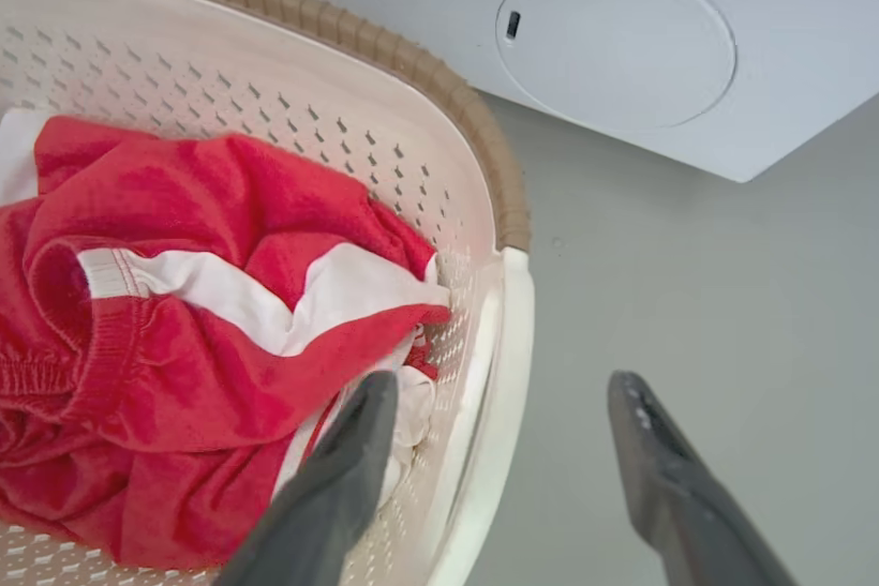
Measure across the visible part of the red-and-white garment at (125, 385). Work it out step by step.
True span ≈ 19.6 cm
Endpoints: (73, 538), (209, 141)
Apparent span = √((209 − 73)² + (538 − 141)²) = 420 px
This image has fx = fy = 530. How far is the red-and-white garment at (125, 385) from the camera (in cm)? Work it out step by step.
Distance = focal length × true span / apparent span = 530 × 19.6 / 420 = 24.7 cm
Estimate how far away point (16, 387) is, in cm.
23.0
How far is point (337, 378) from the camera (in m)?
0.24
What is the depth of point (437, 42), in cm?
30.1
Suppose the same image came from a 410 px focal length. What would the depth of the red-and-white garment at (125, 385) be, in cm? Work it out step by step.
Distance = focal length × true span / apparent span = 410 × 19.6 / 420 = 19.1 cm
